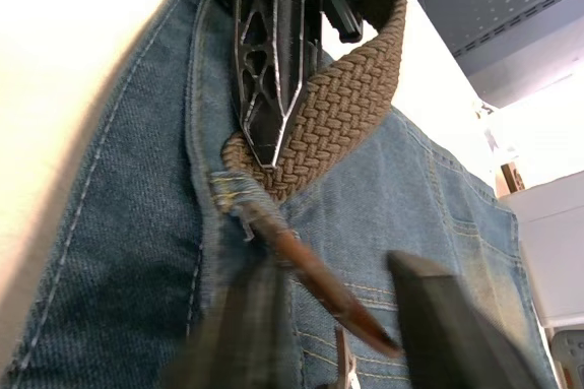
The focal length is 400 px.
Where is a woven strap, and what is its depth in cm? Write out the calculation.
Pixel: (346, 102)
Endpoints: (311, 77), (370, 133)
Span in the image = √((370 - 311)² + (133 - 77)²) = 81 px
True span ≈ 3.0 cm
Distance = focal length × true span / span in the image = 400 × 3.0 / 81 = 14.8 cm
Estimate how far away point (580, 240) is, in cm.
47.4
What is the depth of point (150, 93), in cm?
12.8
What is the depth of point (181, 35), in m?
0.14
